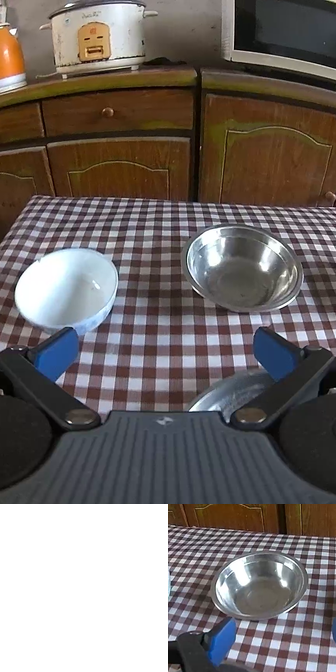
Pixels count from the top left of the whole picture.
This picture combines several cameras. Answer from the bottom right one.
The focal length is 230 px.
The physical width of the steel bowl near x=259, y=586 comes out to 17.0 centimetres.
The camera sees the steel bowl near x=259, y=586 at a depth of 45.3 centimetres.
